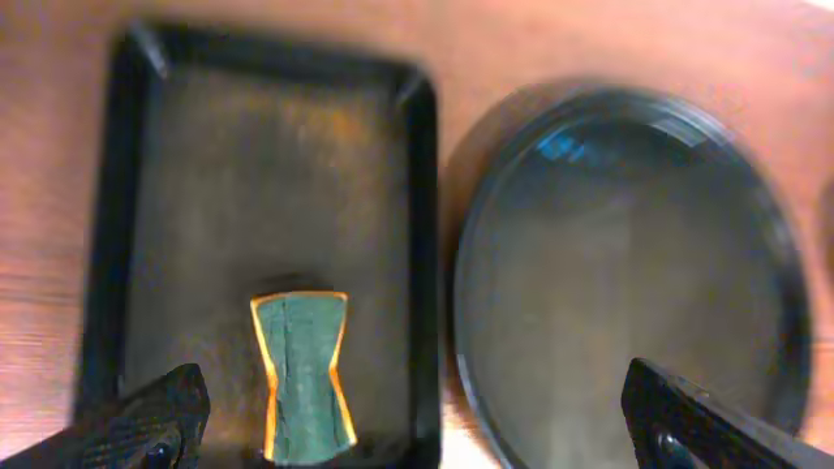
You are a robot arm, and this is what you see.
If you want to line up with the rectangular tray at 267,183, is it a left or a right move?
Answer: left
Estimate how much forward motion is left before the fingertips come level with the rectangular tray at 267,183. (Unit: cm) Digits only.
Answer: 17.3
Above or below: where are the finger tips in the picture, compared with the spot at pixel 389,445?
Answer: above
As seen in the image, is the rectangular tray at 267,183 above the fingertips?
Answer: yes
